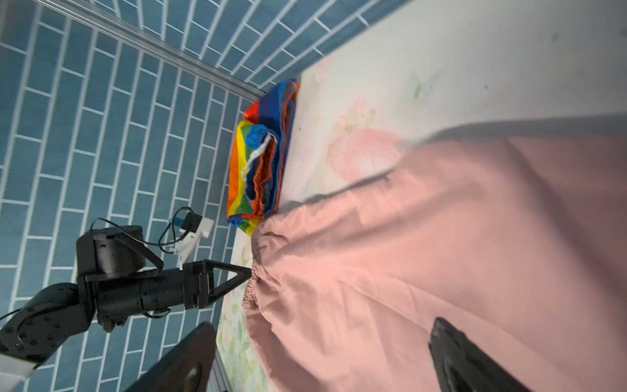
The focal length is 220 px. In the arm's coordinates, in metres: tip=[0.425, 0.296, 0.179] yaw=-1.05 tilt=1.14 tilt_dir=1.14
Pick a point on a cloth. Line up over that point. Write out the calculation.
Cloth: at (482, 238)
Where the gripper would land: (463, 310)
Gap right in the image ≈ 0.027 m
Gap up in the image ≈ 0.053 m
Image right, in the arm's axes = (cos(yaw), sin(yaw)) = (cos(-1.05), sin(-1.05)) = (0.498, -0.867)
Image up, in the arm's axes = (-sin(yaw), cos(yaw)) = (0.867, 0.498)
Move = gap right * image right + gap up * image up = 0.027 * (0.498, -0.867) + 0.053 * (0.867, 0.498) = (0.059, 0.003) m
Goal = tip + move = (0.425, 0.296) + (0.059, 0.003) = (0.484, 0.299) m
Distance to move = sqrt(0.059^2 + 0.003^2) = 0.059 m
Lined up already (within 0.02 m)? 0.059 >= 0.02, so no
